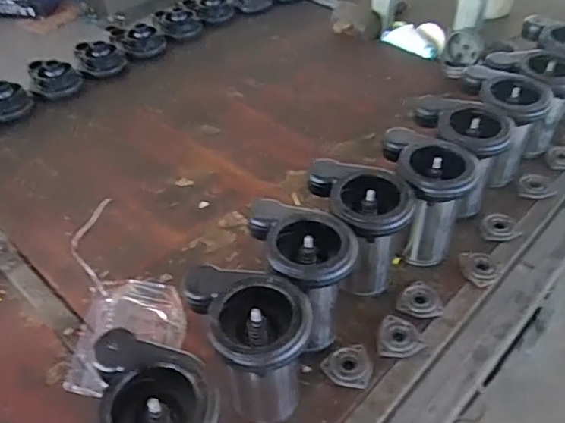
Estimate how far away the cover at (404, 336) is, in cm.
78.1
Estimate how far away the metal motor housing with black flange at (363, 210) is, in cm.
83.1
